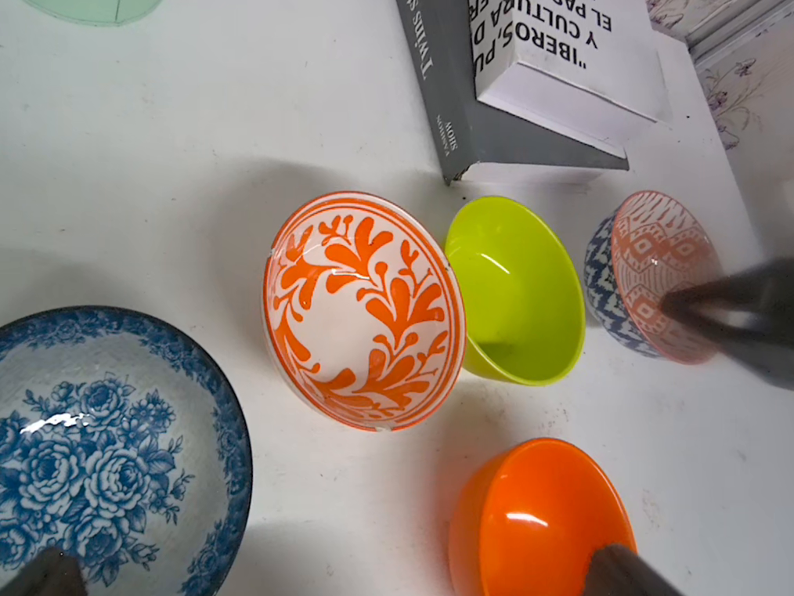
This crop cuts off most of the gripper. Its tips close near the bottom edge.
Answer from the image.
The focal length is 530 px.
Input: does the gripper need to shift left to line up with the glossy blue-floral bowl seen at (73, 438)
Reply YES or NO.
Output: YES
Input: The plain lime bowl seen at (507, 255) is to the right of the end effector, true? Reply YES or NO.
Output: YES
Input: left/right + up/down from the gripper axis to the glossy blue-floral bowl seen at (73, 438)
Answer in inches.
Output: left by 4 in and down by 3 in
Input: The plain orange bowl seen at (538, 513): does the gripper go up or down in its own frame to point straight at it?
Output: down
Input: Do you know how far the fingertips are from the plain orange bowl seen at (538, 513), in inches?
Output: 10 in
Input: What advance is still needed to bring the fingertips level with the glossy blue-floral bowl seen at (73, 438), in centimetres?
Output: 11 cm
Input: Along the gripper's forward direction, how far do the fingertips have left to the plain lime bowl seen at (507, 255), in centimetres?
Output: 27 cm
